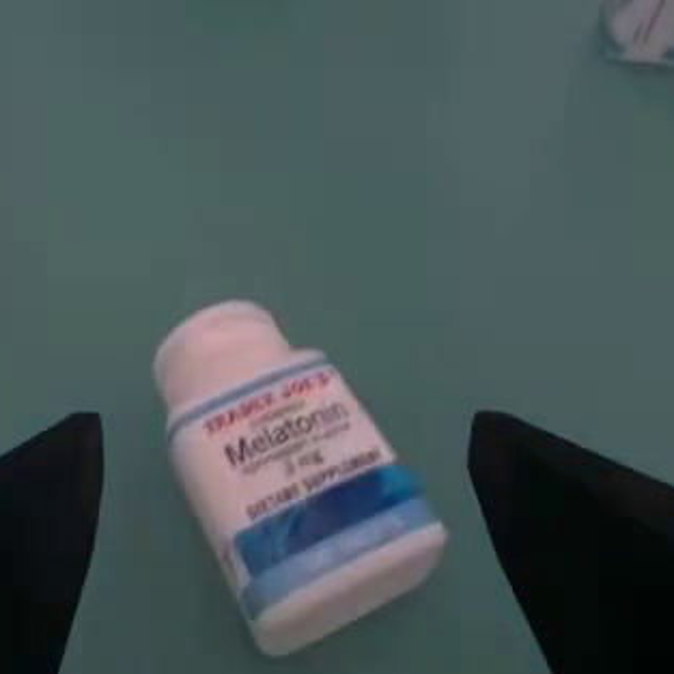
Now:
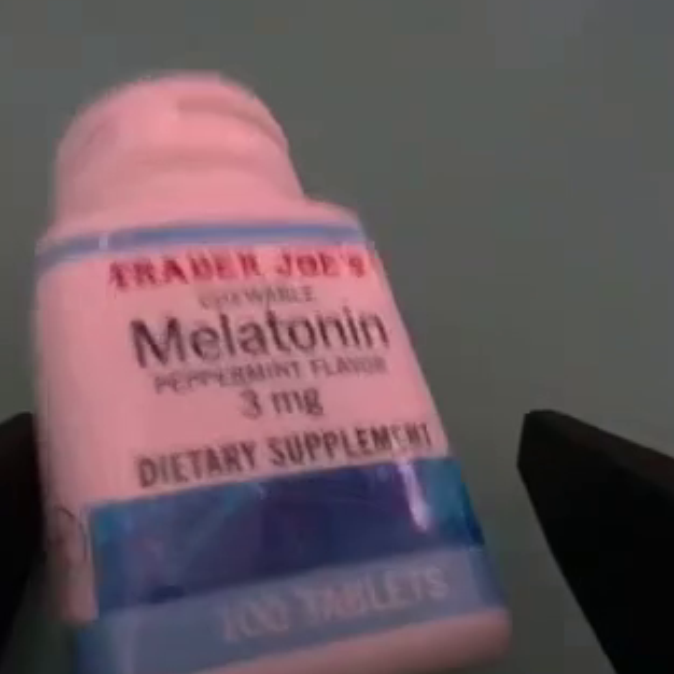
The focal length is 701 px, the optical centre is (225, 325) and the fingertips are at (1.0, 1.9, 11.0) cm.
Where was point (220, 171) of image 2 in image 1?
[243, 353]
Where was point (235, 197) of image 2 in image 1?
[254, 365]
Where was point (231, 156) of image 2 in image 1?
[246, 342]
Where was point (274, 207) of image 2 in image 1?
[276, 363]
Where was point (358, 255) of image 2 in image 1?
[323, 373]
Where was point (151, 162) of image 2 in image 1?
[207, 361]
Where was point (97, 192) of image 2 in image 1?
[186, 386]
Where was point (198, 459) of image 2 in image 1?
[273, 499]
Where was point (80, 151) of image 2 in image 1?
[169, 365]
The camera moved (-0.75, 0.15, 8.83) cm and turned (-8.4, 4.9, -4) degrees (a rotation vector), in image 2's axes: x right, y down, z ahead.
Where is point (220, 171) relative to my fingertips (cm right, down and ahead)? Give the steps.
In image 1: (243, 353)
Lens distortion: small
With the camera's turn undone = (243, 353) rotated by (8.4, -4.9, 4) degrees = (184, 249)
Shift in y = 249 - 171 = 78 px
Pixels from centre = 249 - 325 = -76 px
Depth = (focal length * move down - pixels from centre * move ahead) / shift = (701 * 0.15 - (-76) * 8.83) / 78 = (105.15 - (-671.08)) / 78 = 776.23 / 78 = 10.0 cm
Right of the camera = (x - centre x) * depth / focal length = (220 - 225) * 10.0 / 701 = -0.1 cm
Down from the camera = (y - centre y) * depth / focal length = (171 - 325) * 10.0 / 701 = -2.2 cm
Offset = (right, down, depth) - fingertips = (-0.1, -2.2, 10.0) - (1.0, 1.9, 11.0) = (-1.1, -4.1, -1.0) cm
Would the fingertips close on that exact spot? no
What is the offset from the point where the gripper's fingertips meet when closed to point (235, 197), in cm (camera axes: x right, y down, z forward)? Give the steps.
In image 1: (254, 365)
Lens distortion: small
With the camera's turn undone = (254, 365) rotated by (8.4, -4.9, 4) degrees = (195, 262)
Shift in y = 262 - 197 = 65 px
Pixels from centre = 262 - 325 = -63 px
Depth = (focal length * move down - pixels from centre * move ahead) / shift = (701 * 0.15 - (-63) * 8.83) / 65 = (105.15 - (-556.29)) / 65 = 661.44 / 65 = 10.2 cm
Right of the camera = (x - centre x) * depth / focal length = (235 - 225) * 10.2 / 701 = 0.1 cm
Down from the camera = (y - centre y) * depth / focal length = (197 - 325) * 10.2 / 701 = -1.9 cm
Offset = (right, down, depth) - fingertips = (0.1, -1.9, 10.2) - (1.0, 1.9, 11.0) = (-0.9, -3.8, -0.8) cm
Would the fingertips close on that exact spot? no
